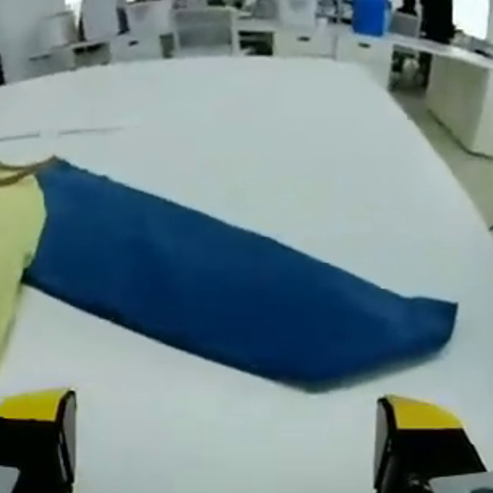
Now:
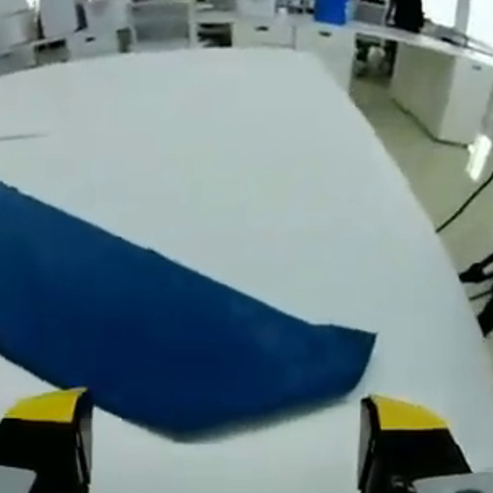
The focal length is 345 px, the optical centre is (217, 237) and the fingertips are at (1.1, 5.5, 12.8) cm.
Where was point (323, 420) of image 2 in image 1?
[419, 375]
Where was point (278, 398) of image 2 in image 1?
[380, 354]
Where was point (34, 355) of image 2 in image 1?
[156, 324]
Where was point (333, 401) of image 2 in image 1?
[426, 359]
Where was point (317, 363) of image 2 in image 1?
[411, 327]
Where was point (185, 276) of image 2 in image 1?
[287, 254]
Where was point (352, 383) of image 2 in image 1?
[441, 344]
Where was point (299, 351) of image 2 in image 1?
[394, 317]
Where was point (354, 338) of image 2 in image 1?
[439, 307]
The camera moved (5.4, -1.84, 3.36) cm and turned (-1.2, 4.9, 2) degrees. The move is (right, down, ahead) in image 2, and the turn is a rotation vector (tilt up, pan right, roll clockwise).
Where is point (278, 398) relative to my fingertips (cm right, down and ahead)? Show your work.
Match in image 1: (380, 354)
Lens distortion: too large to triangulate
Depth by eye ~ 15.7 cm
Right of the camera ~ 3.0 cm
Down from the camera ~ 8.0 cm
Offset = (right, down, depth) - fingertips = (3.0, 8.0, 15.7) - (1.1, 5.5, 12.8) = (1.9, 2.5, 2.9) cm
Between the fingers? no
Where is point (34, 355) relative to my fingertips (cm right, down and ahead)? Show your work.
Match in image 1: (156, 324)
Lens distortion: too large to triangulate
Depth by eye ~ 17.7 cm
Right of the camera ~ -10.9 cm
Down from the camera ~ 7.1 cm
Offset = (right, down, depth) - fingertips = (-10.9, 7.1, 17.7) - (1.1, 5.5, 12.8) = (-12.0, 1.6, 4.9) cm
Between the fingers? no
